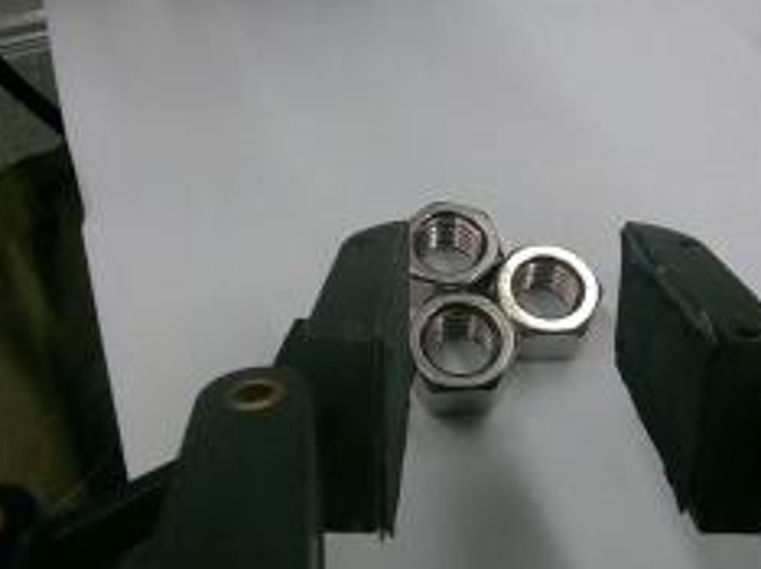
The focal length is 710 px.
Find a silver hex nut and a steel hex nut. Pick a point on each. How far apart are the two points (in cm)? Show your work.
Silver hex nut: pixel (456, 245), depth: about 14.9 cm
Steel hex nut: pixel (541, 271), depth: about 14.2 cm
Difference in the image plane: about 1.8 cm
Depth difference = 14.9 - 14.2 = 0.7 cm
Total distance = sqrt(difference in the image plane^2 + depth difference^2) = sqrt(1.8^2 + 0.7^2) = 1.9 cm
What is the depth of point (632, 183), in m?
0.175
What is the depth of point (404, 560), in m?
0.123
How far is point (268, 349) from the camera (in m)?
0.145
